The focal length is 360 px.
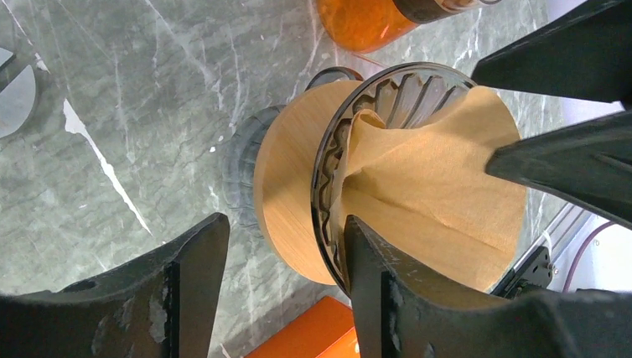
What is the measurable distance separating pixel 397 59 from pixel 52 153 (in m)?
0.311

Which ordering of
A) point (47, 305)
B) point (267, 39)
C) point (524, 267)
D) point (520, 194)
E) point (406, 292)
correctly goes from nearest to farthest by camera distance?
point (47, 305) < point (406, 292) < point (520, 194) < point (267, 39) < point (524, 267)

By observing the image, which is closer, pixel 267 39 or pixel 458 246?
pixel 458 246

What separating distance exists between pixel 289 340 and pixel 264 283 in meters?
0.053

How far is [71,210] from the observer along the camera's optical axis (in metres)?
0.223

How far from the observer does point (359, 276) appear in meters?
0.116

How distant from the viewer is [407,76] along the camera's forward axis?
0.149 meters

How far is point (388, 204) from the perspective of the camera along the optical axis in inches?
7.87

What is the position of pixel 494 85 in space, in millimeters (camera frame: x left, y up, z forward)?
(-97, 50, 199)

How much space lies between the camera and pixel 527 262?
56.4 cm

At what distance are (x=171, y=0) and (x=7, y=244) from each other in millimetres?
188

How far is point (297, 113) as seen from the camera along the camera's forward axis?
189 millimetres

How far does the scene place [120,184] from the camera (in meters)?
0.238

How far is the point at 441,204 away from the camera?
0.181 metres

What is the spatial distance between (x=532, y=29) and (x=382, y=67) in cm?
29.6

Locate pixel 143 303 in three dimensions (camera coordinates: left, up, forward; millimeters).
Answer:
(34, -25, 70)

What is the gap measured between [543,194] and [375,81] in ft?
1.817

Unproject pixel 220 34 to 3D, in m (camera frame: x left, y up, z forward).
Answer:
(0.071, 0.108, 0.267)

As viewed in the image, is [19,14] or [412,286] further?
[19,14]

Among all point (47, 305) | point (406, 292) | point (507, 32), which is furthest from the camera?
point (507, 32)

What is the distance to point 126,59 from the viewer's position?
9.17 inches

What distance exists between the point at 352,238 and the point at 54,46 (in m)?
0.214
